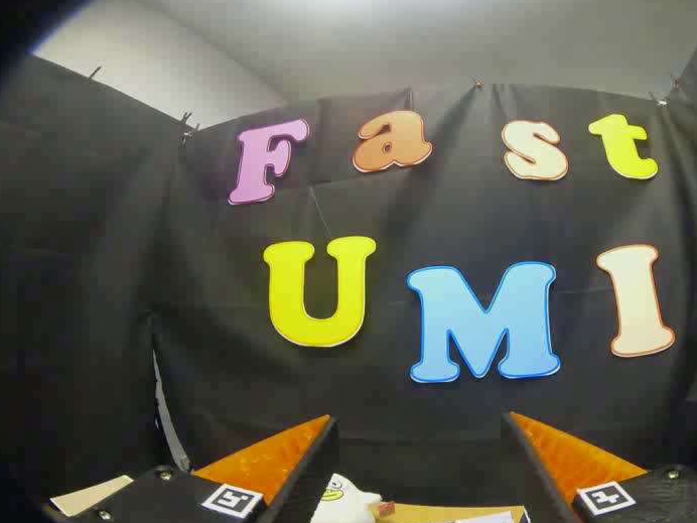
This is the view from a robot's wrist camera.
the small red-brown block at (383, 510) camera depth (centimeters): 47.6
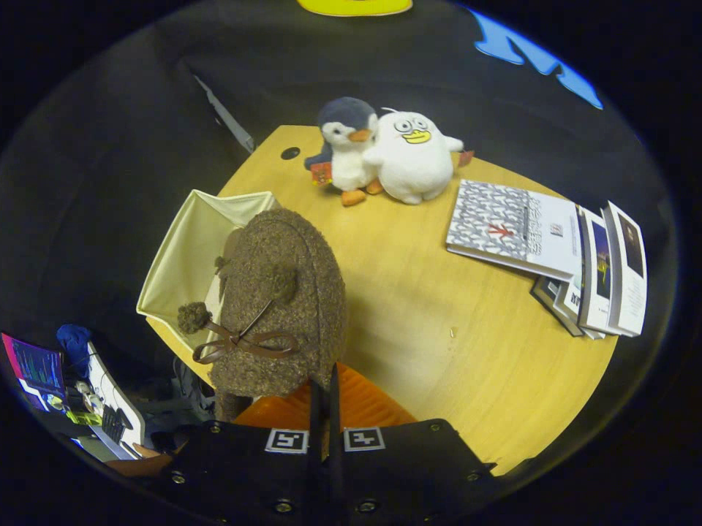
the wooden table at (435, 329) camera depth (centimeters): 36.9
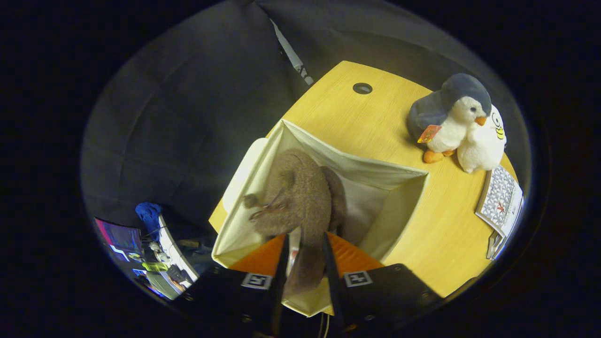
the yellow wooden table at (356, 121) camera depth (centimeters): 34.7
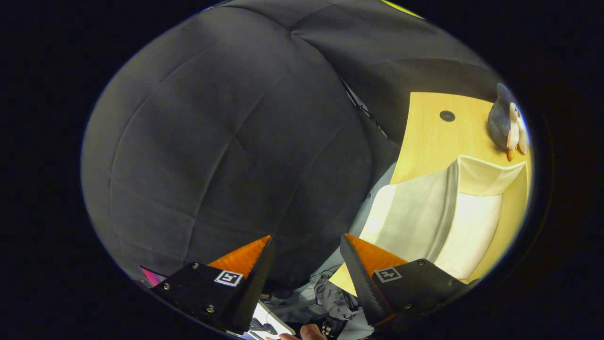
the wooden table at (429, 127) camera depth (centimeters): 33.8
